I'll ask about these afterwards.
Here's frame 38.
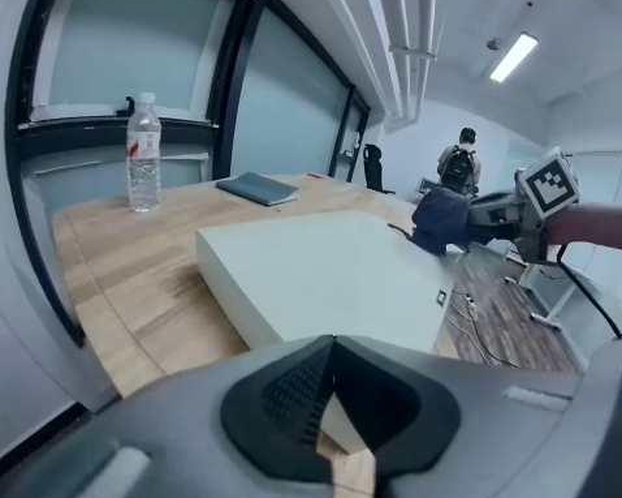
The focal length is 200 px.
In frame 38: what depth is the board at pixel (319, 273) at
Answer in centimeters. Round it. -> about 18 centimeters
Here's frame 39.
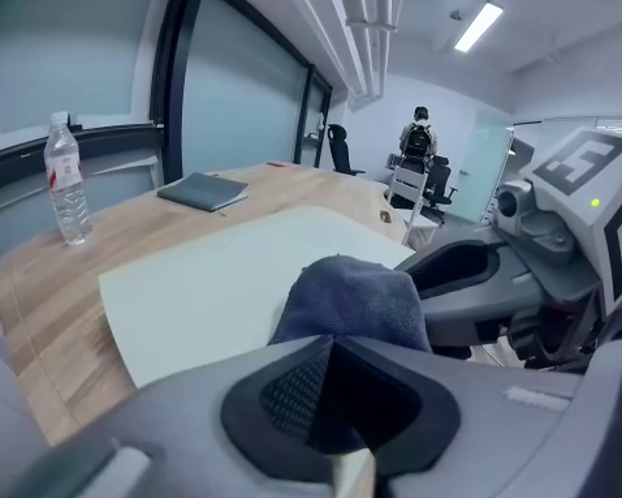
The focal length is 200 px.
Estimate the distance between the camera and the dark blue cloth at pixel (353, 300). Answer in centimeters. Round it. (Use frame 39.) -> about 10 centimeters
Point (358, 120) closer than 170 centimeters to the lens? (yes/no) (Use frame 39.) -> no
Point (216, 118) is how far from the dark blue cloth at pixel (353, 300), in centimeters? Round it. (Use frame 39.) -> about 142 centimeters
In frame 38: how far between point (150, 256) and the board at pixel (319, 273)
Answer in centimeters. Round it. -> about 24 centimeters
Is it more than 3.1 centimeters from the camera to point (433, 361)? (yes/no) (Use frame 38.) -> yes
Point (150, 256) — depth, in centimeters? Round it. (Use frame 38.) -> about 24 centimeters
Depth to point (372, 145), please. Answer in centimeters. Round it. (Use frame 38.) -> about 183 centimeters
